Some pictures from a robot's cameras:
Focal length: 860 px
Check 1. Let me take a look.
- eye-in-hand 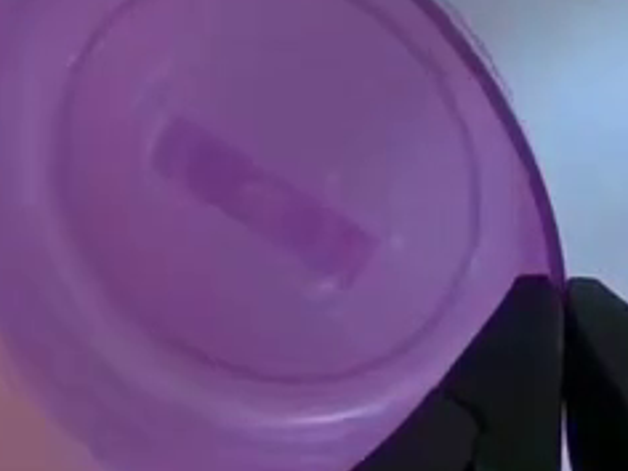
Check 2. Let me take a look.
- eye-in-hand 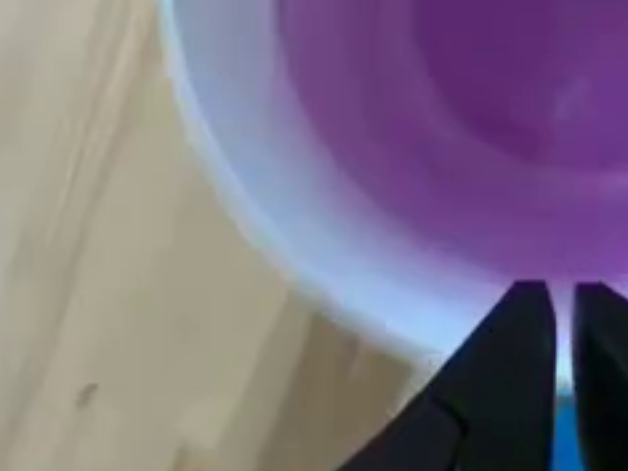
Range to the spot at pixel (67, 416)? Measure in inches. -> 12.3 inches.
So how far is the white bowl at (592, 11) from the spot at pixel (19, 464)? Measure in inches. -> 9.7 inches.
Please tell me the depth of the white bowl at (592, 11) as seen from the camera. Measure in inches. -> 8.0 inches.
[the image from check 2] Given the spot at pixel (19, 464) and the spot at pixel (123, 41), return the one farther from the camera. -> The spot at pixel (19, 464).
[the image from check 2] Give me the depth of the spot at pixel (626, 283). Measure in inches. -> 6.9 inches.
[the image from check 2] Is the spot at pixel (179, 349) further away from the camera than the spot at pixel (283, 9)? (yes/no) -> Yes.
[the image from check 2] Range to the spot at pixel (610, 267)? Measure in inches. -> 7.2 inches.
